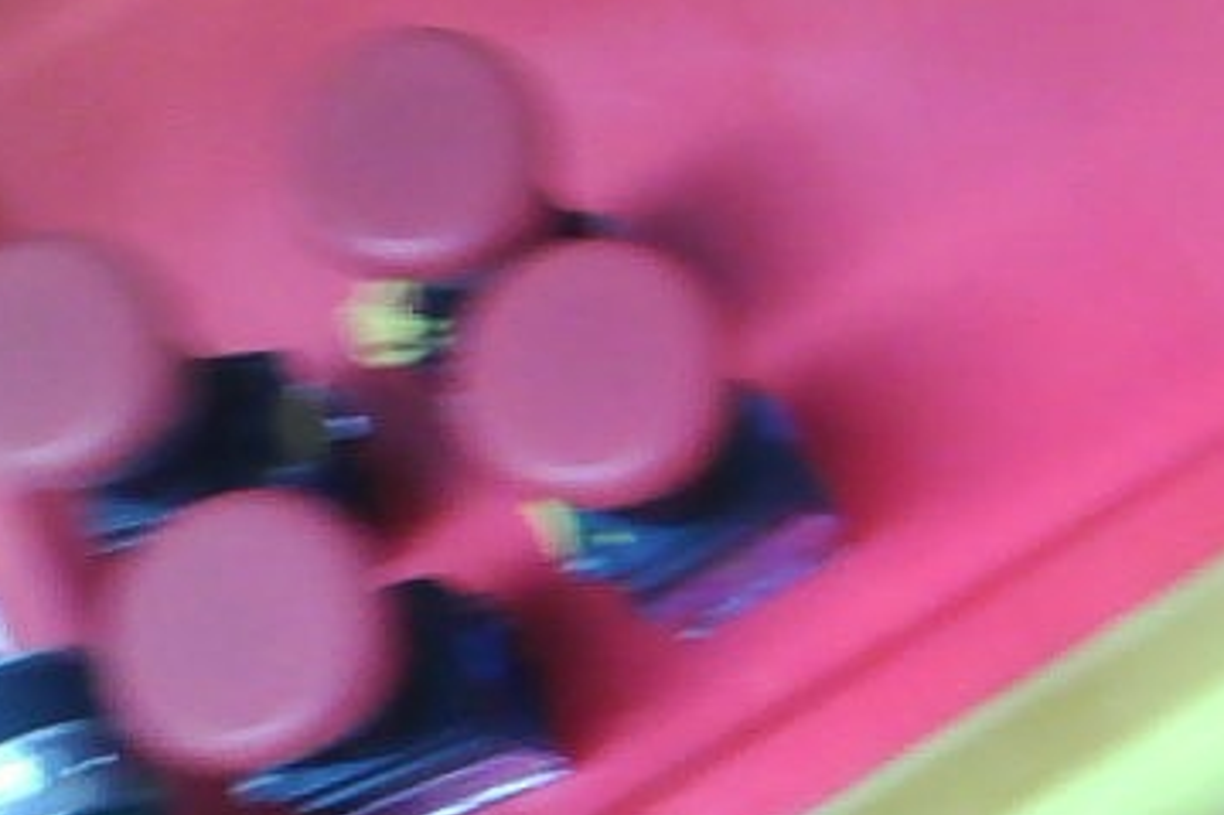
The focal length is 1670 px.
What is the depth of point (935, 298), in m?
0.30
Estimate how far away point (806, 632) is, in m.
0.29
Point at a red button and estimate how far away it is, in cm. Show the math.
Location: (588, 359)
Edge pixels: (591, 240), (591, 506)
Span in pixels = 506 - 240 = 266 px
Physical span ≈ 3.6 cm
Depth = focal length * physical span / span in pixels = 1670 * 3.6 / 266 = 22.6 cm
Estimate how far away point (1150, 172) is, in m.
0.30
